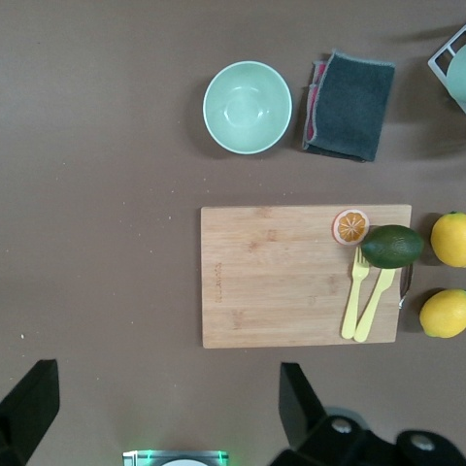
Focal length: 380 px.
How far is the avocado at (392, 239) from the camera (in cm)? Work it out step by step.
Physical size ≈ 6.4 cm
Opposite edges: (392, 224), (392, 268)
Size in pixels = 268 − 224 = 44 px
Depth = focal length × physical size / size in pixels = 380 × 6.4 / 44 = 55.3 cm
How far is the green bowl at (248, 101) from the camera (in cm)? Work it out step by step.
Physical size ≈ 11.9 cm
Opposite edges: (215, 139), (280, 75)
Size in pixels = √((280 − 215)² + (139 − 75)²) = 91 px
Depth = focal length × physical size / size in pixels = 380 × 11.9 / 91 = 49.7 cm
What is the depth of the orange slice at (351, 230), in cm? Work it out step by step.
Physical size ≈ 5.7 cm
Opposite edges: (351, 209), (351, 245)
Size in pixels = 245 − 209 = 36 px
Depth = focal length × physical size / size in pixels = 380 × 5.7 / 36 = 60.2 cm
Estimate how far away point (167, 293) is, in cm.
61.9
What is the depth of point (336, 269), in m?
0.600
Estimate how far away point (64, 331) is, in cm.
63.2
